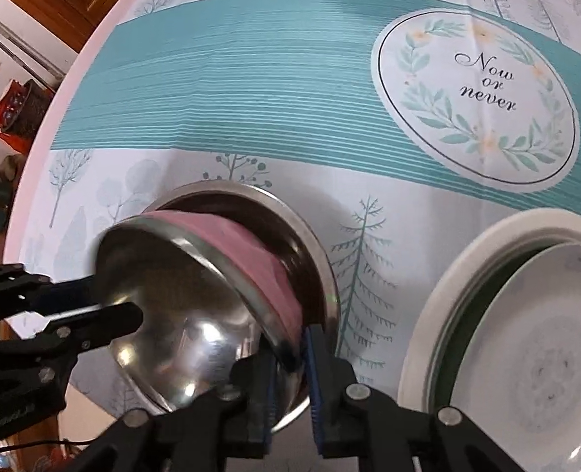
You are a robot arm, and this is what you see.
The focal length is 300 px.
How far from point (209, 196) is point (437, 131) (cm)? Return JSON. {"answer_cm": 16.4}
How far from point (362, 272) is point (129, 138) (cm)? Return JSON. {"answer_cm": 24.9}
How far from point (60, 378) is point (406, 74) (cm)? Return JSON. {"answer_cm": 28.9}
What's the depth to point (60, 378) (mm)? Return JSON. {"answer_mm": 82}
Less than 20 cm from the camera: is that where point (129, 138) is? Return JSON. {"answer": false}
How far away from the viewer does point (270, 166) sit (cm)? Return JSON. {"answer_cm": 21.5}
